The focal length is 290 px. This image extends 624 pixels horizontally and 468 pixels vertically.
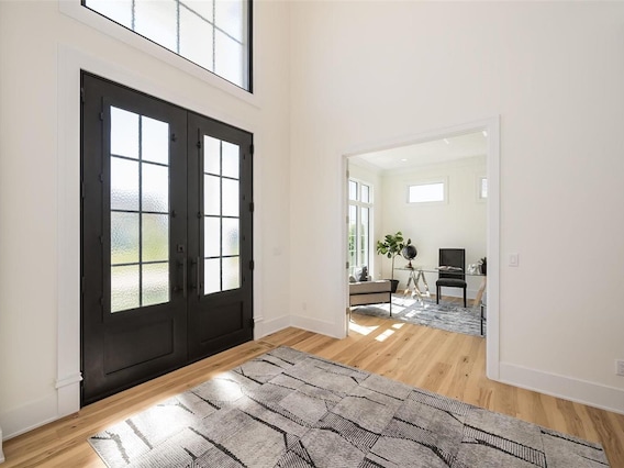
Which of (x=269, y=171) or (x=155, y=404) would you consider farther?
(x=269, y=171)

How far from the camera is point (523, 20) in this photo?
2.65 metres

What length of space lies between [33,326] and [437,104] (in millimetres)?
3985

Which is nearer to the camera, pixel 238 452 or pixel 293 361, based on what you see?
pixel 238 452

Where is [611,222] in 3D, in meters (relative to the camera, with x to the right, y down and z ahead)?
(2.31, -0.09, 2.31)

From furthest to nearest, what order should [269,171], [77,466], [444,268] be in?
[444,268], [269,171], [77,466]

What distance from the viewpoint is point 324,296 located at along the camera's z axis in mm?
3910

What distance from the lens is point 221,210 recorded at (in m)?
3.29

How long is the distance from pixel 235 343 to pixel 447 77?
3729 millimetres

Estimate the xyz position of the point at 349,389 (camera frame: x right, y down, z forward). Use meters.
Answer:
(0.32, 1.33, 2.52)

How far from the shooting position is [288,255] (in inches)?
166

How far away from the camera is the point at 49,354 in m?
2.06

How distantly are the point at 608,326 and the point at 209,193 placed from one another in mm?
3698

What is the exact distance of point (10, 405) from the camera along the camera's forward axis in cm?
188

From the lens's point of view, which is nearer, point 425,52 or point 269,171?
point 425,52

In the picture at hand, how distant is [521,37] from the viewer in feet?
8.72

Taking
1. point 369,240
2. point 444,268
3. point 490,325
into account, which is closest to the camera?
point 490,325

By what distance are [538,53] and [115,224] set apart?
3905mm

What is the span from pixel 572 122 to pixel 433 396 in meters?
2.52

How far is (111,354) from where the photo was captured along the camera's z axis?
238 centimetres

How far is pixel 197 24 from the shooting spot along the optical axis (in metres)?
3.19

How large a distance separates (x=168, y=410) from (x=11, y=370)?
1040 millimetres

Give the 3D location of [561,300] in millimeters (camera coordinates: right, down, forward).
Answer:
(2094, 557, 2498)
